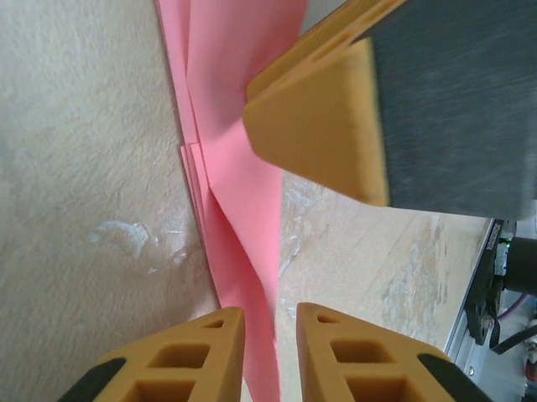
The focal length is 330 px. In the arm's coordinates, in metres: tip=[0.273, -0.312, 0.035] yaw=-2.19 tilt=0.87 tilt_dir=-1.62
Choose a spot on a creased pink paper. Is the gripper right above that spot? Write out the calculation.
Creased pink paper: at (243, 201)
Where the gripper would land: (225, 301)
Gap right in the picture ~ 0.008 m
Gap up in the picture ~ 0.032 m
Picture right, in the arm's axes = (cos(yaw), sin(yaw)) = (cos(-2.19), sin(-2.19)) = (-0.580, -0.814)
Picture up, in the arm's axes = (-sin(yaw), cos(yaw)) = (0.814, -0.580)
Move = gap right * picture right + gap up * picture up = 0.008 * (-0.580, -0.814) + 0.032 * (0.814, -0.580) = (0.021, -0.025) m
Target = tip + move = (0.273, -0.312) + (0.021, -0.025) = (0.294, -0.337) m
Length of the move = sqrt(0.021**2 + (-0.025)**2) = 0.033 m
Lined up (within 0.02 m)? 0.033 >= 0.02, so no
